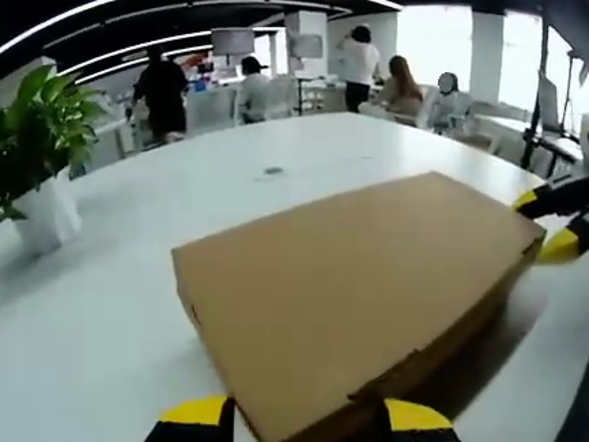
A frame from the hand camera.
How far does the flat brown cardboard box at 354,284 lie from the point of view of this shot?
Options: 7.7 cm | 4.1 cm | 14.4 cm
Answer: 14.4 cm
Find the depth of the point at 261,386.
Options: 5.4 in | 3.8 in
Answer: 3.8 in
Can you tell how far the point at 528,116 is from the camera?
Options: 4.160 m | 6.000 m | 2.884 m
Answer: 2.884 m
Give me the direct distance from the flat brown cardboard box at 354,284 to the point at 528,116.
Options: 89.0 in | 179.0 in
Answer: 179.0 in
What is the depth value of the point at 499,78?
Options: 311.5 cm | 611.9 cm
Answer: 311.5 cm
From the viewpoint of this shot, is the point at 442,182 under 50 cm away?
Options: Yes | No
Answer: Yes
